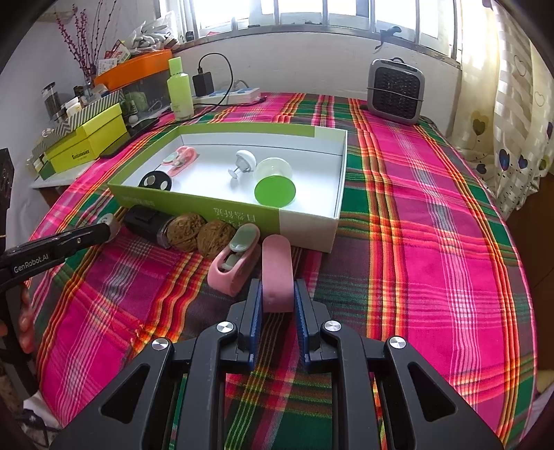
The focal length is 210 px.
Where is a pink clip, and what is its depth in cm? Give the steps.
Location: (277, 283)
Opposite edges: (261, 274), (292, 273)
Apparent size = sqrt((292 - 261)^2 + (274 - 273)^2) = 31 px
Actual size ≈ 1.7 cm
Distance = focal length * actual size / apparent size = 210 * 1.7 / 31 = 11.5 cm
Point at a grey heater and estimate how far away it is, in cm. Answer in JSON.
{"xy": [395, 85], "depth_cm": 29.2}
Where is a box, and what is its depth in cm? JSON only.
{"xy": [204, 189], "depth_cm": 21.0}
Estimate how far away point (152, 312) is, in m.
0.13
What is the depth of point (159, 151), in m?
0.25
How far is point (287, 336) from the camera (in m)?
0.11
